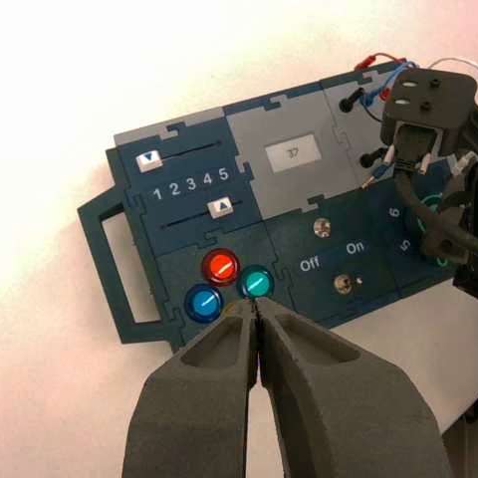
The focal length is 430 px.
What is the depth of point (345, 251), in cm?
40.0
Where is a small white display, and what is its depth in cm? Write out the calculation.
Location: (292, 151)
Endpoints: (269, 160), (317, 145)
Size in pixels = sqrt((317 - 269)^2 + (160 - 145)^2) = 50 px
True size ≈ 4.9 cm
Distance = focal length * true size / size in pixels = 430 * 4.9 / 50 = 42.1 cm
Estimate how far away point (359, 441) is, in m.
0.069
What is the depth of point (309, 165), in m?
0.404
